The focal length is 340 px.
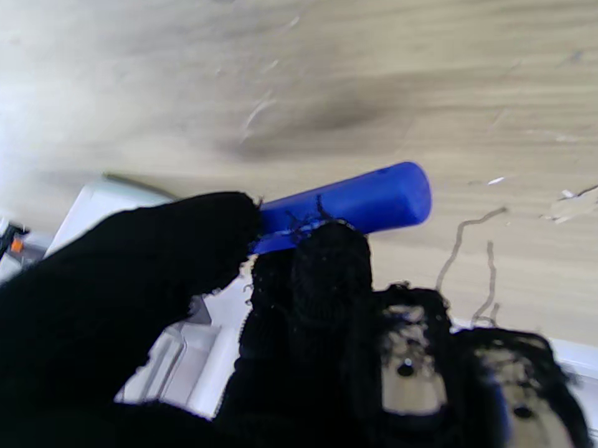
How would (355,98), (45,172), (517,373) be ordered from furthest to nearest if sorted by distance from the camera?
(45,172) > (355,98) > (517,373)

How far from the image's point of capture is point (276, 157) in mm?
174

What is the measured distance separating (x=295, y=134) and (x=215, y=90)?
1.40 inches

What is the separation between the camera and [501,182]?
0.13 meters

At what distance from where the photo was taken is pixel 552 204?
13.5 cm

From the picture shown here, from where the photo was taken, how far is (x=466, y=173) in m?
0.14

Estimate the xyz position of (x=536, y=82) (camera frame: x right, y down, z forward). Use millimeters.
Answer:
(65, -39, 88)

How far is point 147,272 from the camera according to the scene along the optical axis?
0.07m

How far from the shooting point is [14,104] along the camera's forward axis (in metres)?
0.21

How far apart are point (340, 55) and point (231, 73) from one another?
0.04m

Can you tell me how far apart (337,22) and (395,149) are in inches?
2.24

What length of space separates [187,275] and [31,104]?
0.20 m

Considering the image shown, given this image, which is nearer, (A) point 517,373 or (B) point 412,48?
(A) point 517,373

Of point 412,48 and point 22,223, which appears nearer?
point 412,48

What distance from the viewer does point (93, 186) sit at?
28.9 centimetres

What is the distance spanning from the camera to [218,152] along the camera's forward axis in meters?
0.19

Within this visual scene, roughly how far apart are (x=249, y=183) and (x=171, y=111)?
0.215 ft

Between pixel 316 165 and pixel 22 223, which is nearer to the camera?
pixel 316 165

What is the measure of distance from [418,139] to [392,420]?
0.329 feet

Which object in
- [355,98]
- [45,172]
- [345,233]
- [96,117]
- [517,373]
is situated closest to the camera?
[517,373]

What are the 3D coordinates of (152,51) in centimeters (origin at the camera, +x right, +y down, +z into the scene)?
(-5.2, -6.2, 12.8)

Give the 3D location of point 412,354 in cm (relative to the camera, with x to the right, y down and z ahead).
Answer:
(2.0, 2.4, 5.9)

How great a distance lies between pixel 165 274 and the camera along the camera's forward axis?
0.07m
